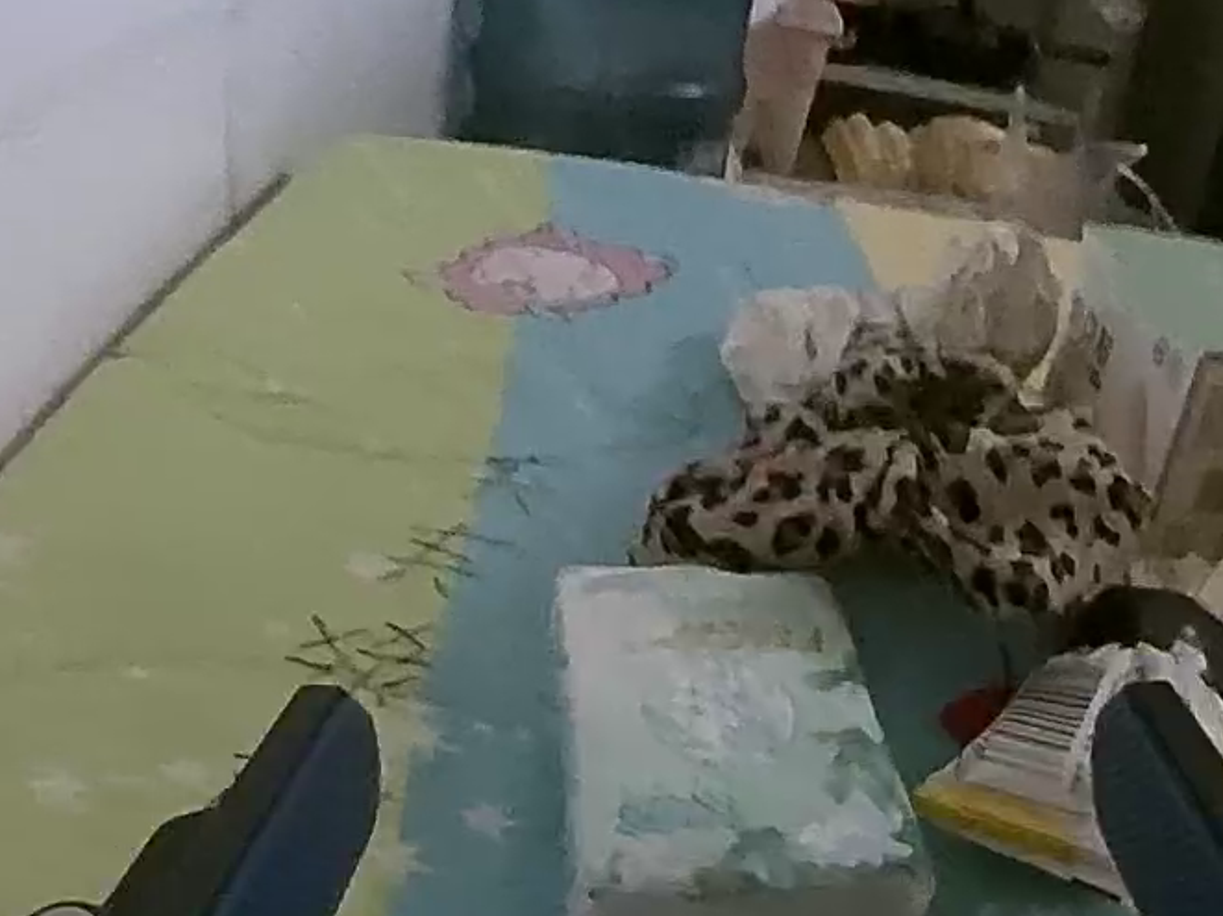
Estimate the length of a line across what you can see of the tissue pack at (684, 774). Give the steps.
True size ≈ 5.1 cm
Edges: (566, 779), (895, 766)
Apparent size = √((895 - 566)² + (779 - 766)²) = 329 px
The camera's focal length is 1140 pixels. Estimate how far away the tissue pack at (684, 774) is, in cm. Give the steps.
Depth = focal length × true size / apparent size = 1140 × 5.1 / 329 = 17.7 cm
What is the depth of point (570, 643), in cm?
19.1
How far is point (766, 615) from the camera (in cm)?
20.1
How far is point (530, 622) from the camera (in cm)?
23.0
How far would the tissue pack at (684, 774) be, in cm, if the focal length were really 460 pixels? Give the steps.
Depth = focal length × true size / apparent size = 460 × 5.1 / 329 = 7.1 cm
